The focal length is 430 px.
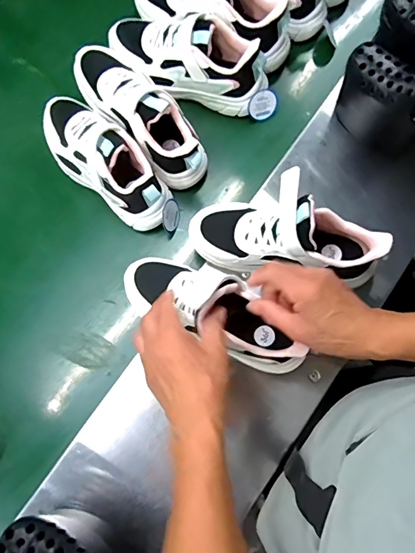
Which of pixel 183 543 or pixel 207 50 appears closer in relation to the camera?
pixel 183 543

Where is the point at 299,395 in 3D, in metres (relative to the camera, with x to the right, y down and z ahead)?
(0.140, 0.182, 0.647)

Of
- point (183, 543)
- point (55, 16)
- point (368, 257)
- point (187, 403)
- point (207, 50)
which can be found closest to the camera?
point (183, 543)

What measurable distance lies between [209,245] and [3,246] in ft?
1.009

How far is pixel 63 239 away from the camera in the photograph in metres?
0.629

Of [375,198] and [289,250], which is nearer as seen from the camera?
[289,250]

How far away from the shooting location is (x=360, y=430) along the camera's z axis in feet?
1.231

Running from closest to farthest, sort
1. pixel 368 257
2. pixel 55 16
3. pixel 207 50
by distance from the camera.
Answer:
pixel 368 257
pixel 207 50
pixel 55 16

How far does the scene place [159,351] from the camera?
41.1cm

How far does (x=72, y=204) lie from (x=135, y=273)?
174mm

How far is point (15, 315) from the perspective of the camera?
602 millimetres

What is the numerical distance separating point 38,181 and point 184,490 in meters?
0.497

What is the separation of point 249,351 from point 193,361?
110mm

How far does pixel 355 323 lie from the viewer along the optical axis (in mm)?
410

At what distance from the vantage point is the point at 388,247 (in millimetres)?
494

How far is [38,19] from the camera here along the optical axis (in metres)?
0.705

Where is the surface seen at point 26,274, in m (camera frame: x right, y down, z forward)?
(-0.263, -0.003, 0.617)

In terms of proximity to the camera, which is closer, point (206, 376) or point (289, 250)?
point (206, 376)

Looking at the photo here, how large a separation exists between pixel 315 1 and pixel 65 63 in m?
0.400

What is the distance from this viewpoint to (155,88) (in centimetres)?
57.0

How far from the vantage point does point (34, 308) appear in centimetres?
60.8

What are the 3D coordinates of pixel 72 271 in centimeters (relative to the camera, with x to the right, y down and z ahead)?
(-19.7, -0.7, 62.2)

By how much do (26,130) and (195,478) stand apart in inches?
22.72
